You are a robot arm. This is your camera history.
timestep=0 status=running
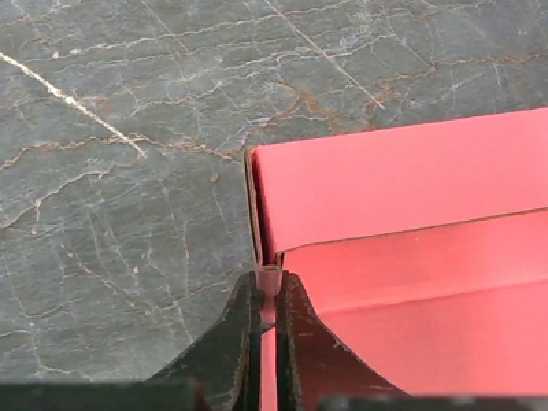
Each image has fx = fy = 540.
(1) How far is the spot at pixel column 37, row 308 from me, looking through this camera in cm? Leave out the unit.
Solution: 17.1
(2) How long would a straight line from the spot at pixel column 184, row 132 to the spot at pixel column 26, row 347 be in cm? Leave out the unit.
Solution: 8.8
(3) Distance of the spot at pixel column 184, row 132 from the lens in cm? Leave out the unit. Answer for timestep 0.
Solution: 19.4
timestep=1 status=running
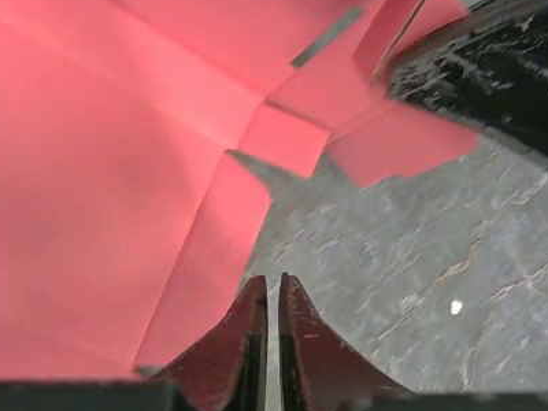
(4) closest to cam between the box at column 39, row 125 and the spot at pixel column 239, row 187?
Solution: box at column 39, row 125
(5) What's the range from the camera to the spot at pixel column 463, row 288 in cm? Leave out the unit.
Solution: 25.0
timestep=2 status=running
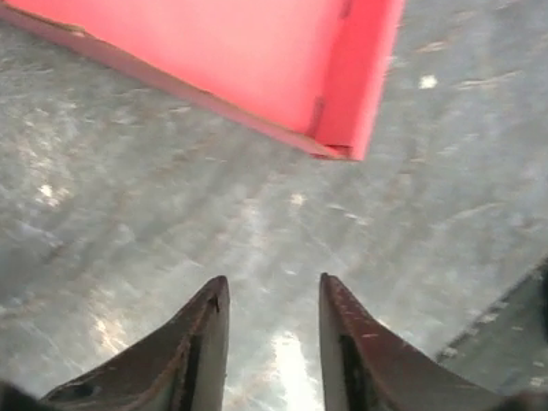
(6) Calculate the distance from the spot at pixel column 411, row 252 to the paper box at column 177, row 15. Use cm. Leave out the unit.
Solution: 16.4
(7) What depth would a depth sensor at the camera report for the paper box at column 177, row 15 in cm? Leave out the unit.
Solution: 17.2
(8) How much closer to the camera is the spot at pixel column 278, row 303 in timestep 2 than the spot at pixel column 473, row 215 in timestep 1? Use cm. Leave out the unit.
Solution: 4.4
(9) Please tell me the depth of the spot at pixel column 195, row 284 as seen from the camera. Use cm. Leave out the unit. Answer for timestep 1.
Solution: 18.2
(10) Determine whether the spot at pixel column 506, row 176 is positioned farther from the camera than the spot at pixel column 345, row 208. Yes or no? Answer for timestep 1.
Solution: yes
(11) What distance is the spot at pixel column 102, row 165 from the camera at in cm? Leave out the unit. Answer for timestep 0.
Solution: 18.8
